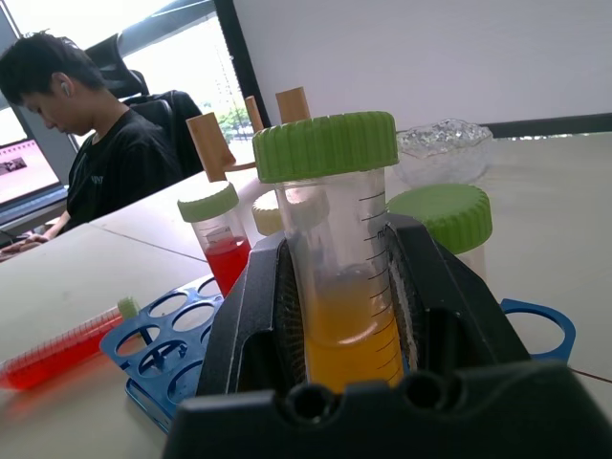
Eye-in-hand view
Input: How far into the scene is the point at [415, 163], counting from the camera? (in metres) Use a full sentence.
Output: The photo places the point at [415, 163] at a depth of 0.414m.
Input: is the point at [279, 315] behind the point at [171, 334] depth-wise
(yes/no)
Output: No.
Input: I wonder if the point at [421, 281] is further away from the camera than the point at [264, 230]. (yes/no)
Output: No.
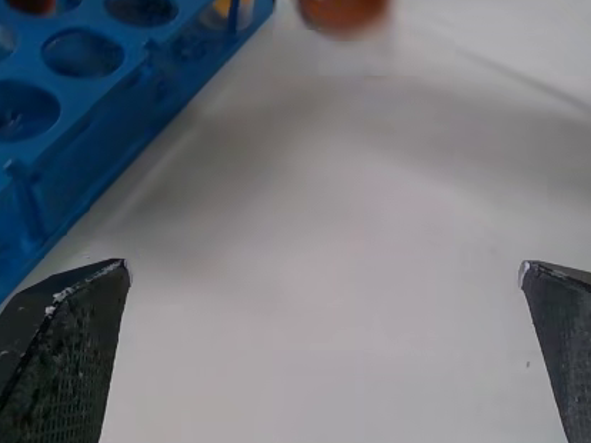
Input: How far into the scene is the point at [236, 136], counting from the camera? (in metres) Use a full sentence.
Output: The photo places the point at [236, 136] at a depth of 0.251m.
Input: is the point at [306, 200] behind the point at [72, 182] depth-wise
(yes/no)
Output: Yes.
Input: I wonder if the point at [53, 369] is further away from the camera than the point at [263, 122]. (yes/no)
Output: No.
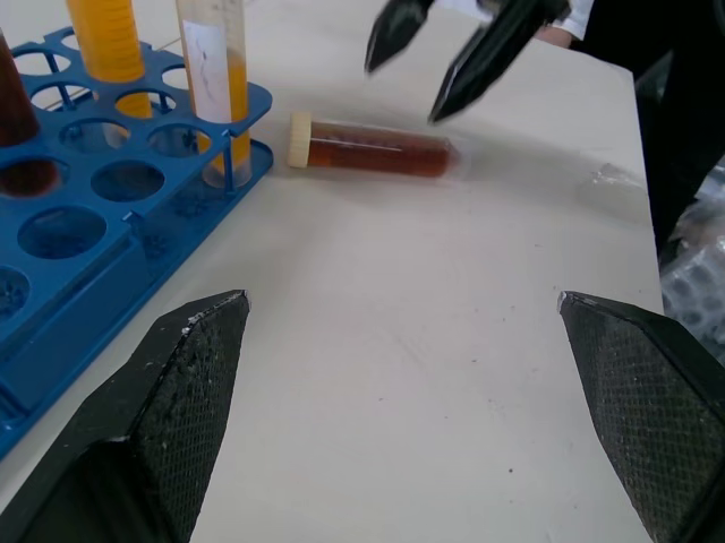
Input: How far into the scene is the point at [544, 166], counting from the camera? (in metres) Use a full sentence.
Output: The photo places the point at [544, 166] at a depth of 0.344m.
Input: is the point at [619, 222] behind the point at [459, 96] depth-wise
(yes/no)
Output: Yes.
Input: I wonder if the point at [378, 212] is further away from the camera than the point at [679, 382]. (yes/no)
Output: Yes.
